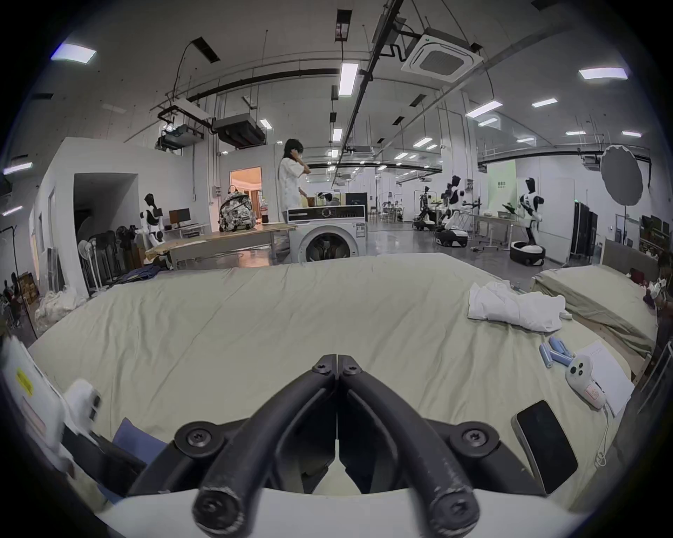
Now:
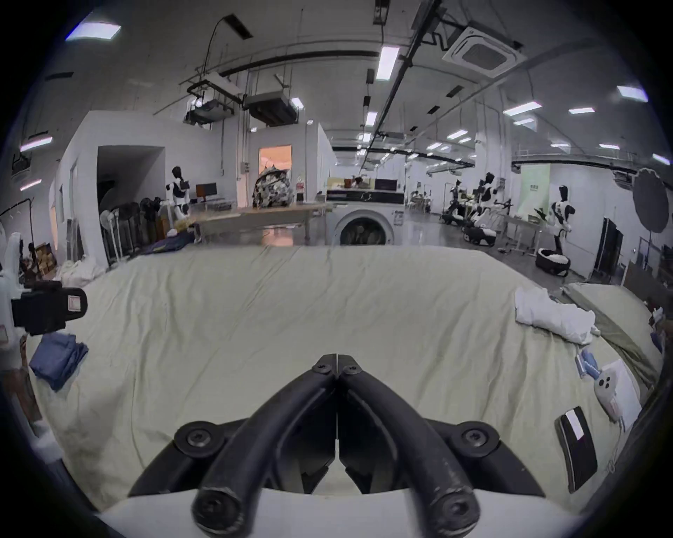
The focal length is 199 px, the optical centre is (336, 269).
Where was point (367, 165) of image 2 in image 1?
[338, 181]
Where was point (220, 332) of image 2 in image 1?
[181, 348]
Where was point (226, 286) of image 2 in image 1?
[190, 308]
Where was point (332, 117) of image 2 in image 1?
[299, 136]
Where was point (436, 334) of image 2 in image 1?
[374, 337]
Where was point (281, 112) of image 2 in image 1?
[249, 134]
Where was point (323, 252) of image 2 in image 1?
[282, 270]
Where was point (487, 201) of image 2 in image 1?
[455, 204]
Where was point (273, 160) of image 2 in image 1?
[244, 182]
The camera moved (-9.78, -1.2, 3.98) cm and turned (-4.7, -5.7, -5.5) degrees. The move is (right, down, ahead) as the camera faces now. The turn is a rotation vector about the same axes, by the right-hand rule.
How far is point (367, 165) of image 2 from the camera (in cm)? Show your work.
Match in image 1: (338, 181)
Lens distortion: too large to triangulate
Estimated depth ≈ 705.8 cm
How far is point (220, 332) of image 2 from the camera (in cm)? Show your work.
Match in image 1: (181, 348)
Lens distortion: too large to triangulate
Estimated depth ≈ 36.0 cm
